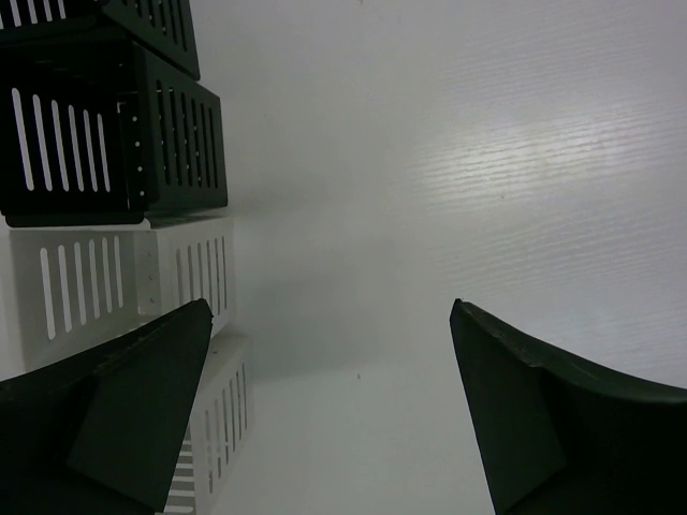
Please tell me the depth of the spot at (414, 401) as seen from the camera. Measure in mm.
307
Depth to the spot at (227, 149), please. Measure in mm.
290
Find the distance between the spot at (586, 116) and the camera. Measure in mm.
270
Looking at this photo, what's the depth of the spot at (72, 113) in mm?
245
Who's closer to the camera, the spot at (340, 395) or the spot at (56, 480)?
spot at (56, 480)
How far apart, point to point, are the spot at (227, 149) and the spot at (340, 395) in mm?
194
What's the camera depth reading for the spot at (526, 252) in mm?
286
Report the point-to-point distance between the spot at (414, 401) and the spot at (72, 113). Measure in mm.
291
